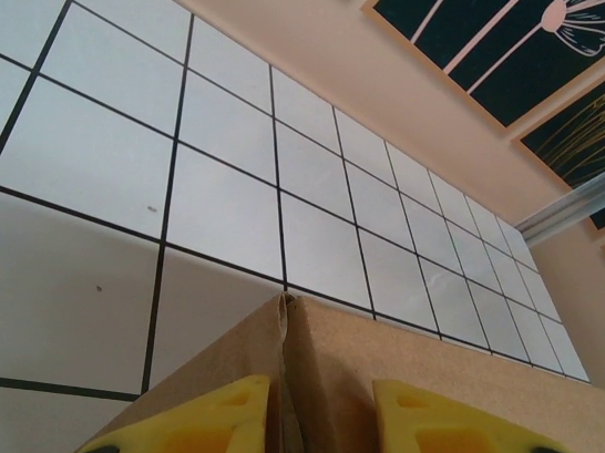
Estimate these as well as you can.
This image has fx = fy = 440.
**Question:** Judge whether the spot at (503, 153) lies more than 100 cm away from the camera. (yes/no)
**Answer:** no

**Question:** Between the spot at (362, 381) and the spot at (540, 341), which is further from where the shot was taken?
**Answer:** the spot at (540, 341)

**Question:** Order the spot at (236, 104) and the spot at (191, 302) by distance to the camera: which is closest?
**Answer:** the spot at (191, 302)

